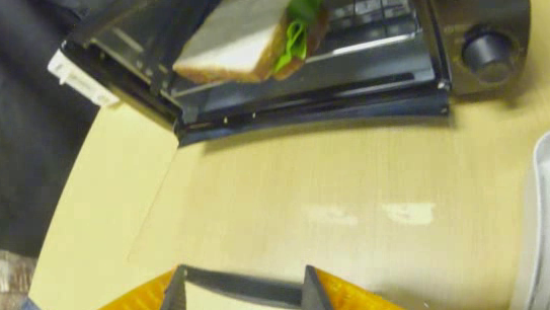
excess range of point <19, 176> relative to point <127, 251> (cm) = 32.6
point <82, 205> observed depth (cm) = 45.8
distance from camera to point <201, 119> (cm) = 33.2
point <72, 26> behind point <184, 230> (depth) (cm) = 41.2
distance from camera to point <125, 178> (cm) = 42.3
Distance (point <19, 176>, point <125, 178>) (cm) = 51.2
